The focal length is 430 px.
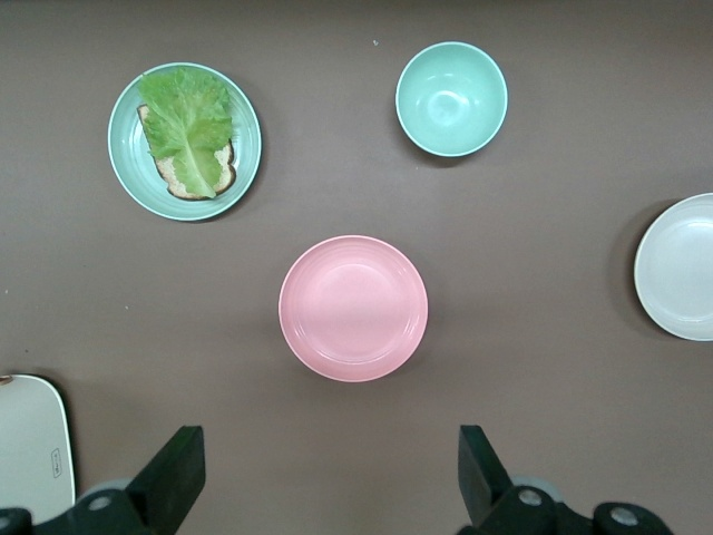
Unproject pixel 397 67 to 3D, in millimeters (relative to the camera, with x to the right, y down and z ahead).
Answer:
(49, -270, 566)

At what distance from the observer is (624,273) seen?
0.590 meters

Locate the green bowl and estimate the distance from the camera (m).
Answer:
(451, 98), 0.556 m

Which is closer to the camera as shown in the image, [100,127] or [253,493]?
[100,127]

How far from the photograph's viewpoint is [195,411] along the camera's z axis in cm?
61.8

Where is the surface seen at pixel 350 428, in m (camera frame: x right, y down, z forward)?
(-0.014, 0.224, 0.618)

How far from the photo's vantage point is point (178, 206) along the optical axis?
0.578m

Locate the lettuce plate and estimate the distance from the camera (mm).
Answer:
(184, 142), 548 mm

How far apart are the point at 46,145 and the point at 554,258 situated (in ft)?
2.328

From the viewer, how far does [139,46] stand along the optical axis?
22.35 inches

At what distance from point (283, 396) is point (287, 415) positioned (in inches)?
1.13

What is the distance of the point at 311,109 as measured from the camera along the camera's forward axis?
0.573 metres

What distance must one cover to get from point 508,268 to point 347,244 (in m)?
0.224

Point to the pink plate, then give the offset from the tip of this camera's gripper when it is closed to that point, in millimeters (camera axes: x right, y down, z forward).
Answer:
[353,308], offset (2, -13, 432)

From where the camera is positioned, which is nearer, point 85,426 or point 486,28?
point 486,28

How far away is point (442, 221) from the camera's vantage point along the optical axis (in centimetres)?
58.7

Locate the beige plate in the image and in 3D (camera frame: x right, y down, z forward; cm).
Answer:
(676, 265), at (42.8, -0.9, 57.8)

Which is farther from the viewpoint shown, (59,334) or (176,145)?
(59,334)

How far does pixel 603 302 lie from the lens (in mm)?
595

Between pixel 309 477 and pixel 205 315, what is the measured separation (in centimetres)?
27.8

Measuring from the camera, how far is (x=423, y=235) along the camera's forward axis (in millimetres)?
589
